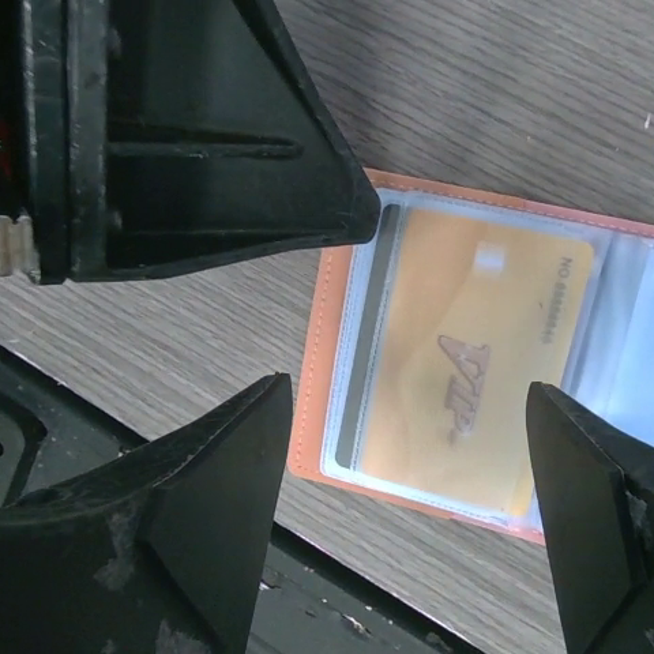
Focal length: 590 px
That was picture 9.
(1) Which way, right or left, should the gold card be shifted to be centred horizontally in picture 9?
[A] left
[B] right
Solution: [A] left
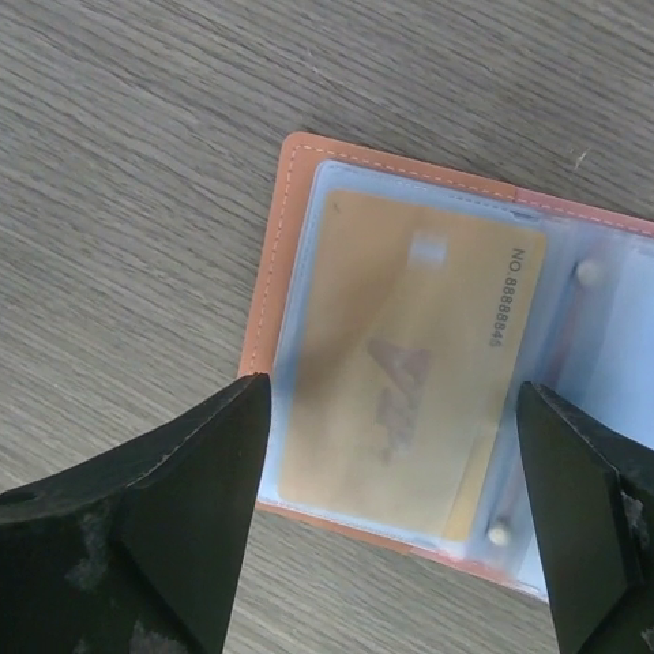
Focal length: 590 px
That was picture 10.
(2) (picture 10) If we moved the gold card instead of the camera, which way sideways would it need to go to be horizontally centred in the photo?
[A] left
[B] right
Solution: [A] left
